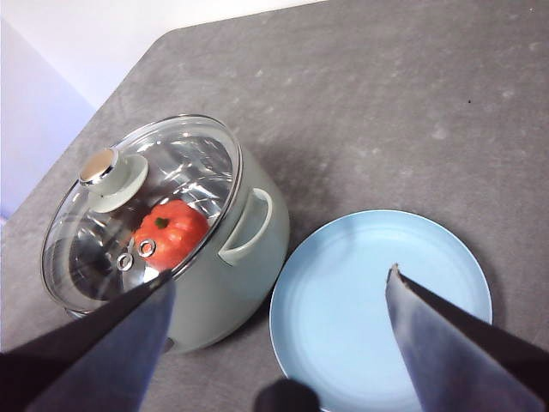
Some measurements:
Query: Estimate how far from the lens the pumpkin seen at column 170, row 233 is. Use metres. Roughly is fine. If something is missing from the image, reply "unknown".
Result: 0.40 m.
